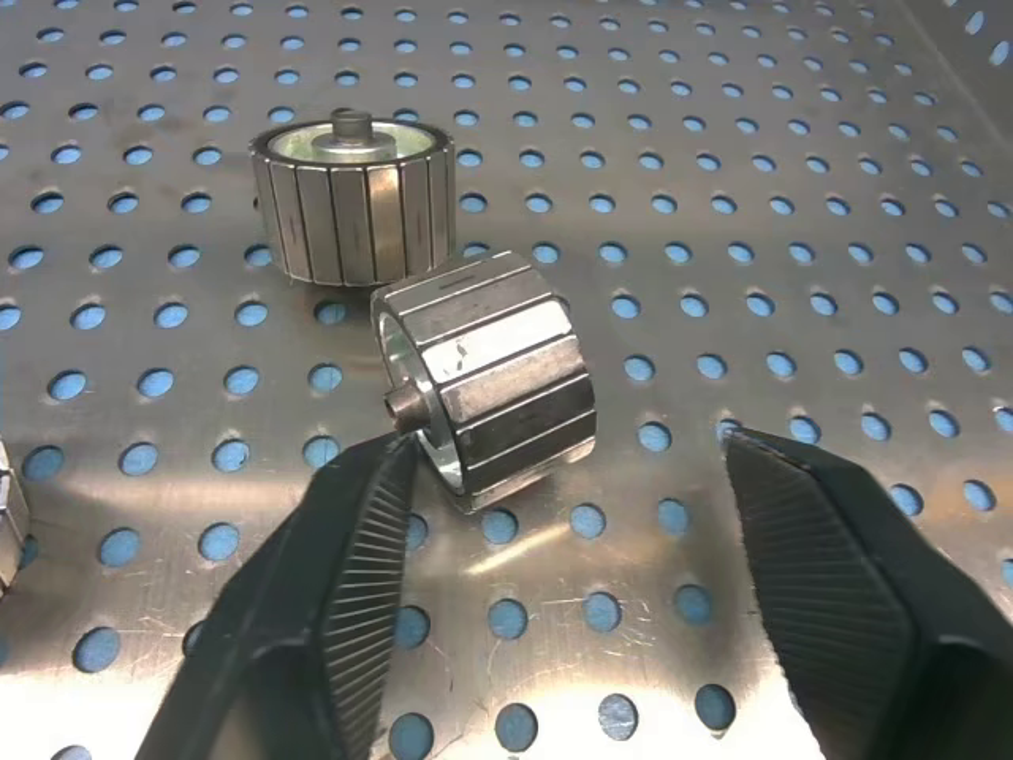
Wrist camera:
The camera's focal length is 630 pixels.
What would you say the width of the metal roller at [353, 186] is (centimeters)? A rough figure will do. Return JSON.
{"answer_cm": 4}
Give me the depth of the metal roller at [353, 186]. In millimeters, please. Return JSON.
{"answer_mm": 109}
